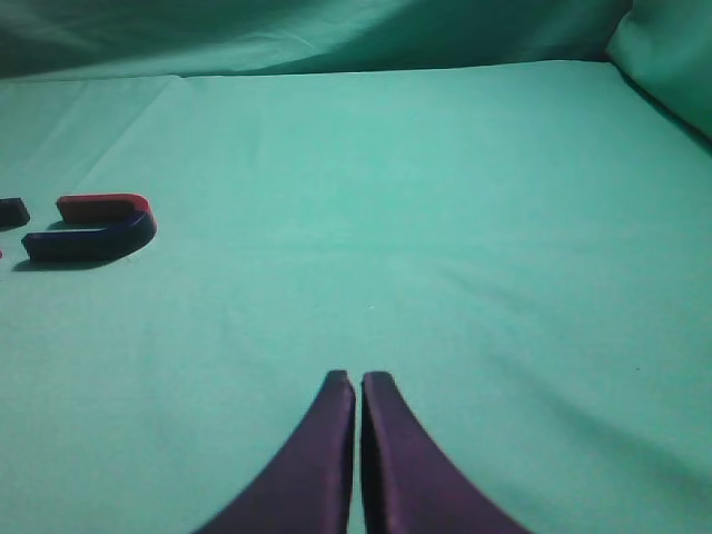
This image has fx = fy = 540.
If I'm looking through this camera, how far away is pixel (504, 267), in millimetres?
Pixel (504, 267) sits about 357 mm away.
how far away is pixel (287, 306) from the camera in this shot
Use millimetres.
That's 340 mm.
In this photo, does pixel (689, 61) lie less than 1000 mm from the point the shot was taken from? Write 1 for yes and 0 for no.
1
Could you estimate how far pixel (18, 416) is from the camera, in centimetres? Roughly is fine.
The camera is 29 cm from pixel (18, 416).
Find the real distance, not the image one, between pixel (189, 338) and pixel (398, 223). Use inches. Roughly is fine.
It comes to 7 in.
